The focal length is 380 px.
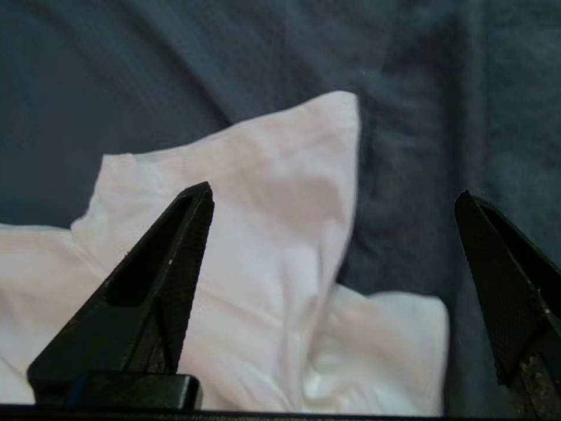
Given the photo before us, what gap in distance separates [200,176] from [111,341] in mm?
191

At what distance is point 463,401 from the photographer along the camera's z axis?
14.7cm

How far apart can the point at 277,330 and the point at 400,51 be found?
0.529 feet

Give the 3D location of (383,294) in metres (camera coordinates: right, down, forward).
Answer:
(0.050, 0.040, 0.178)

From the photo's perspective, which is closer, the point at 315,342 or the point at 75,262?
the point at 315,342

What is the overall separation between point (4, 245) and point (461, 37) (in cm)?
38.8

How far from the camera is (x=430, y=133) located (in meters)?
0.179

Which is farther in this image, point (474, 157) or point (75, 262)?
point (75, 262)

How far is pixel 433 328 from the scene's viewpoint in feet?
0.513

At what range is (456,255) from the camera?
165 mm

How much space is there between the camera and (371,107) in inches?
7.74

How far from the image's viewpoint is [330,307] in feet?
0.603

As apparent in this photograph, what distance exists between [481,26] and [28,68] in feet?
1.305

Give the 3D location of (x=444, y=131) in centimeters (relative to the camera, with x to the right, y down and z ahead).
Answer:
(7.9, -3.8, 17.6)

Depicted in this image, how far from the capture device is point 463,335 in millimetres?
155

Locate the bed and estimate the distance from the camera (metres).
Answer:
[540,106], 0.162 metres

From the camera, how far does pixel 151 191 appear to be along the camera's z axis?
27.3 centimetres

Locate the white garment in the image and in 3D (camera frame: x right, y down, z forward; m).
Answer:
[253, 234], at (-0.015, 0.014, 0.221)
